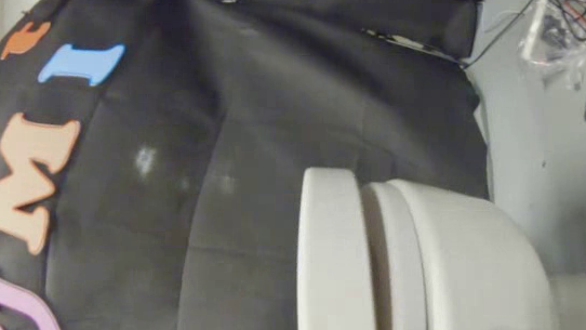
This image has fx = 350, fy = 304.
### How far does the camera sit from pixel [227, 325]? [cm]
About 62.8 cm.

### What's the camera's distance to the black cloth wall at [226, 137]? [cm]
About 80.3 cm.

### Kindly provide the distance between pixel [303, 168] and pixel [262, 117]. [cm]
About 17.4 cm.

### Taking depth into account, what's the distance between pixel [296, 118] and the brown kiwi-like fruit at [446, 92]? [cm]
I don't see a brown kiwi-like fruit.

